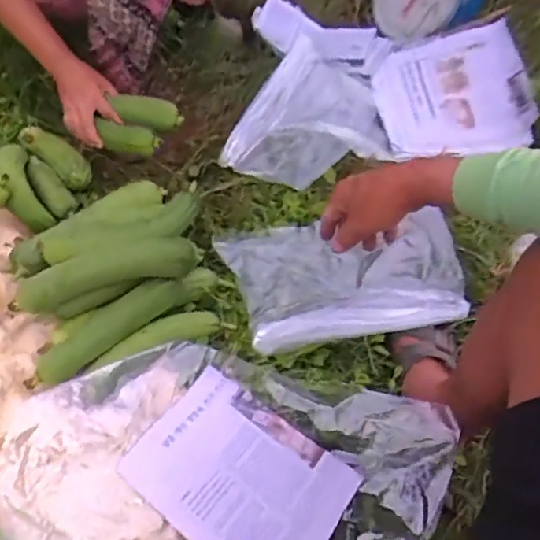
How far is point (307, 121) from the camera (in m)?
1.05
